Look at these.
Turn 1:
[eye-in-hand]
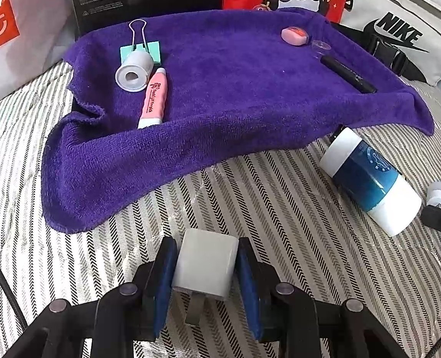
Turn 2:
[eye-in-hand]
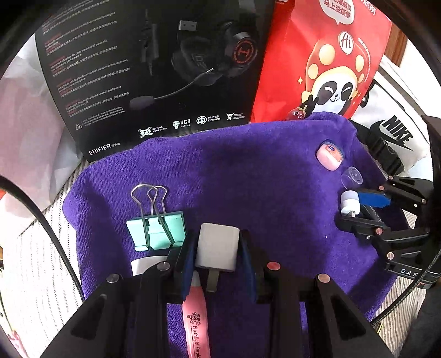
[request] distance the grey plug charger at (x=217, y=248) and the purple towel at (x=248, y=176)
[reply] 3.2 inches
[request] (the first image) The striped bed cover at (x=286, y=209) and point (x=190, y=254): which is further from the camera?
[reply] the striped bed cover at (x=286, y=209)
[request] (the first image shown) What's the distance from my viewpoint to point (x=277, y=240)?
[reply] 5.1 inches
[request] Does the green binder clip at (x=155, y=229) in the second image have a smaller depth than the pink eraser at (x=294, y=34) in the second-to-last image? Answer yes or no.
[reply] yes
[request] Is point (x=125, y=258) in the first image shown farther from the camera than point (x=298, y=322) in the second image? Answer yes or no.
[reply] yes
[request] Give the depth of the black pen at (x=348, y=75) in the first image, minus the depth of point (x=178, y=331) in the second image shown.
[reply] 5.5 inches
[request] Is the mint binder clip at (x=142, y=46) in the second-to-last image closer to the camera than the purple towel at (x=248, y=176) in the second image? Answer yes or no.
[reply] no
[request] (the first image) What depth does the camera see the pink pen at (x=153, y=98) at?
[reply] 6.6 inches
